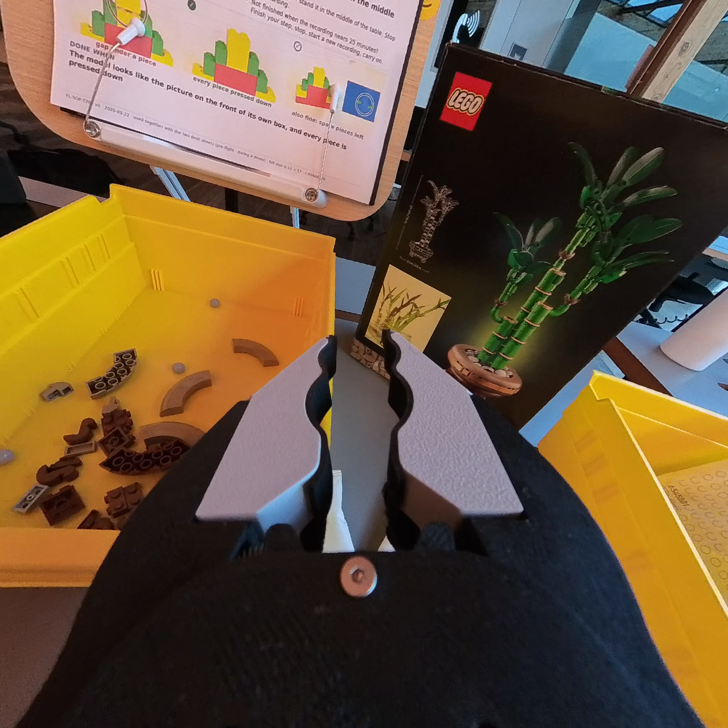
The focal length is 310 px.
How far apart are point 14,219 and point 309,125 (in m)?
0.39

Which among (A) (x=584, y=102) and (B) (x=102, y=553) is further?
(A) (x=584, y=102)

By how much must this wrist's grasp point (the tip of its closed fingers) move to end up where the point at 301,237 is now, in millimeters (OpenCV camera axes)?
(-65, -120, 169)

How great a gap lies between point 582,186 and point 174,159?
322 millimetres

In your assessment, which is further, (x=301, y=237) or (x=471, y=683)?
(x=301, y=237)

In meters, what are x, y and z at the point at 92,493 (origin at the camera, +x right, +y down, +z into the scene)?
(-0.173, 0.082, 0.194)

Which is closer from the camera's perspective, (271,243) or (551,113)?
(551,113)

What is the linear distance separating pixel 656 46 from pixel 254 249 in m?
3.22

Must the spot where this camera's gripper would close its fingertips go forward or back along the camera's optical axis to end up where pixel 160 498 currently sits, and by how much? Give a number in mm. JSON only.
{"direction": "back", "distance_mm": 87}

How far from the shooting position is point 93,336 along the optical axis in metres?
0.27

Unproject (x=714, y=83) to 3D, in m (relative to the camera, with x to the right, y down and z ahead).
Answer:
(3.450, -2.766, 3.009)

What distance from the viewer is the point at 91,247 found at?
0.26 meters

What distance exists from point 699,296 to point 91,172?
161.14 inches

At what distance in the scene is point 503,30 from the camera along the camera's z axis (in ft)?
10.17

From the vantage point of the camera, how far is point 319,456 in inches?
2.98

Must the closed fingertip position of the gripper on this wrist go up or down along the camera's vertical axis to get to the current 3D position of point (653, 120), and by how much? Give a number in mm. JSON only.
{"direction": "up", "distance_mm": 116}

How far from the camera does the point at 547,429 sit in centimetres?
35.5

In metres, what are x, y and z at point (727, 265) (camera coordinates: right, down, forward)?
(2.255, -0.613, 1.897)

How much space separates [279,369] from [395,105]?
273mm

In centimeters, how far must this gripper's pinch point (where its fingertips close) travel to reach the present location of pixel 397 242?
14.7

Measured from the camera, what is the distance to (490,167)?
20.6cm

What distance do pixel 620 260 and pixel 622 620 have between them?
0.22 metres

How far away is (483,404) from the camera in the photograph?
92mm

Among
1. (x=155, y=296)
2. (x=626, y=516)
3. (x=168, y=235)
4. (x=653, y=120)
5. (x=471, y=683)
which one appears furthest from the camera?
(x=155, y=296)

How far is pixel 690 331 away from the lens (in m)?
0.52

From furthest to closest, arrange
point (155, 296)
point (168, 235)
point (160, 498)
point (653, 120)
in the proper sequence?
point (155, 296)
point (168, 235)
point (653, 120)
point (160, 498)

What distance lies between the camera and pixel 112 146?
0.28 metres
